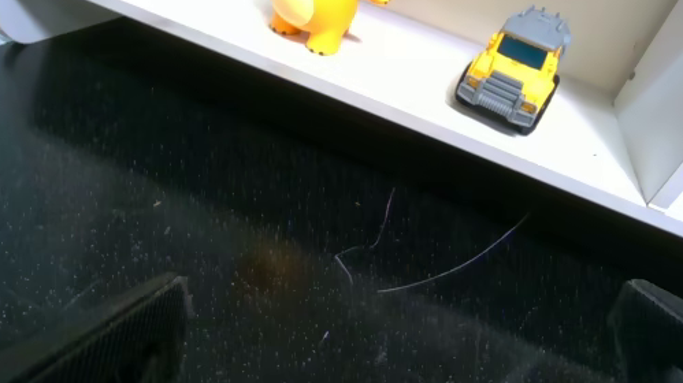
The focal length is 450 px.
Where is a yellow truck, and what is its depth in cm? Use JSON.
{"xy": [508, 84], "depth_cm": 29.1}
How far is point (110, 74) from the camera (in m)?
0.41
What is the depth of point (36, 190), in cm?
28.7
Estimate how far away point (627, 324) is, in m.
0.09
